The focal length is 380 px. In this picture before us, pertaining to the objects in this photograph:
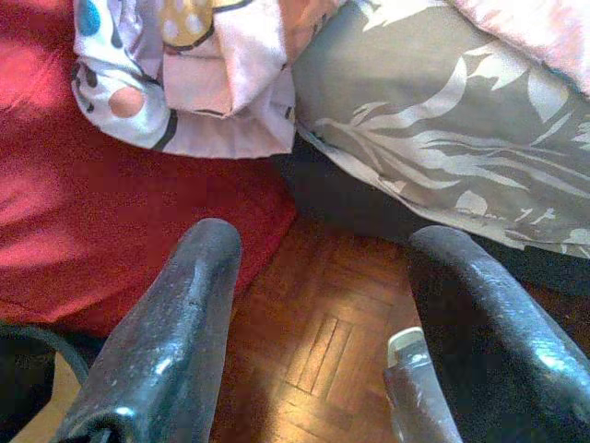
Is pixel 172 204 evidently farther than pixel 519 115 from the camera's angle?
Yes

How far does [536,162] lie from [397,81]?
0.133 m

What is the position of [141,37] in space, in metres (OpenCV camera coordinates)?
(-0.143, -0.173, 0.342)

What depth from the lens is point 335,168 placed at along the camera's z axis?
1.436 feet

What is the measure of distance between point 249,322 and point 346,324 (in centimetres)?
17.0

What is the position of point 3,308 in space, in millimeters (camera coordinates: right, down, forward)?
(-299, 89, 377)

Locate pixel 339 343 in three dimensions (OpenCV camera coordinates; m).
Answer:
(0.073, 0.199, 0.604)

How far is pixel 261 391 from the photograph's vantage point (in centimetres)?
60.4

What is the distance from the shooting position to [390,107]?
31.1 cm

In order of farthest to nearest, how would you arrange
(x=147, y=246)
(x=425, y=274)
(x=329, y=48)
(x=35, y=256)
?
(x=147, y=246) > (x=35, y=256) > (x=329, y=48) > (x=425, y=274)

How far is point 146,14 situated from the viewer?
13.12 inches

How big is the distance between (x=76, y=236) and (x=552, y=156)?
44.6cm

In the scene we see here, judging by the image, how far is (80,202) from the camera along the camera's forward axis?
0.373m

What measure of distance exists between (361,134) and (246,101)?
12.8cm

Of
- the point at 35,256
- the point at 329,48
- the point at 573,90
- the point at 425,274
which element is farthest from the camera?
the point at 35,256

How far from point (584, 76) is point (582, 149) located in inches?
2.55

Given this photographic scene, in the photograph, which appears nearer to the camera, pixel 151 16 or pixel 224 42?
pixel 224 42

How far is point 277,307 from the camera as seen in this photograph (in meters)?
0.649

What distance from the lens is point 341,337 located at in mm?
607

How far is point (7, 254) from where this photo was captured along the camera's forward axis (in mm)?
341

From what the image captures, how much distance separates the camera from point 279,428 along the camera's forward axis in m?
0.578

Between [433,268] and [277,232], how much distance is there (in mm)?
577

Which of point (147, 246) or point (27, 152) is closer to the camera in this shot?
point (27, 152)
